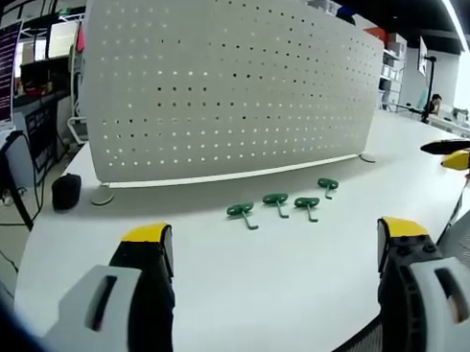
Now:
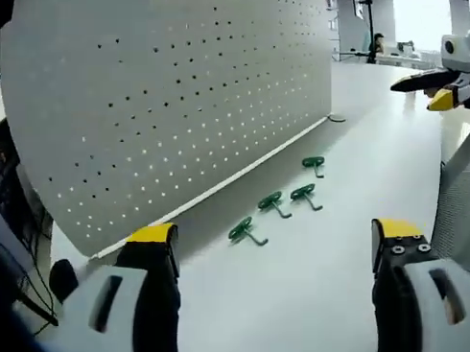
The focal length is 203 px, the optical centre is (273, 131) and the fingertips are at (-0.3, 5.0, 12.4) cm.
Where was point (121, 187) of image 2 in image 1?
[157, 138]
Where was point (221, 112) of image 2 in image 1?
[261, 113]
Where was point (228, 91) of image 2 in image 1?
[274, 98]
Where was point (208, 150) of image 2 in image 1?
[241, 140]
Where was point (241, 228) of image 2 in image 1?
[240, 210]
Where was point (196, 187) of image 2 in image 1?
[218, 167]
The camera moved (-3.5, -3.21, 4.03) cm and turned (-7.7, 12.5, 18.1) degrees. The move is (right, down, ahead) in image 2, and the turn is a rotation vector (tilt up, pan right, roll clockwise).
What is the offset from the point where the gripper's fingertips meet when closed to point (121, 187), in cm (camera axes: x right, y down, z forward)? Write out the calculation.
Match in image 1: (157, 138)
Lens distortion: too large to triangulate
Estimated depth ≈ 21.9 cm
Right of the camera ≈ -21.5 cm
Down from the camera ≈ 8.0 cm
From the fingertips = (right, down, depth) - fingertips = (-21.5, 8.0, 21.9) - (-0.3, 5.0, 12.4) = (-21.2, 3.0, 9.5) cm
Between the fingers? no
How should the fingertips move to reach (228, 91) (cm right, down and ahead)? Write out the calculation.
Match in image 1: (274, 98)
Lens distortion: too large to triangulate
Estimated depth ≈ 33.0 cm
Right of the camera ≈ -7.5 cm
Down from the camera ≈ -6.6 cm
From the fingertips = (right, down, depth) - fingertips = (-7.5, -6.6, 33.0) - (-0.3, 5.0, 12.4) = (-7.2, -11.6, 20.6) cm
Between the fingers? no
